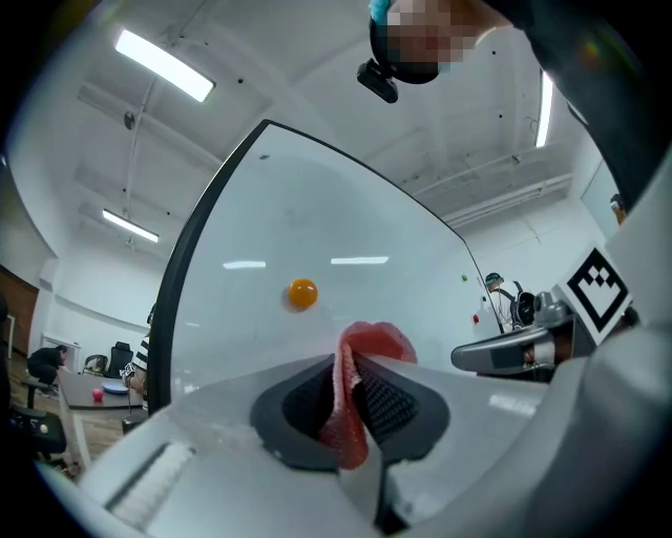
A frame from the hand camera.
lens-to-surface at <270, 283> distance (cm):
15.5
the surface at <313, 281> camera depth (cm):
18.3
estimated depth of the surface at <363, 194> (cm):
34.3
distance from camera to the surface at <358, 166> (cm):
41.7
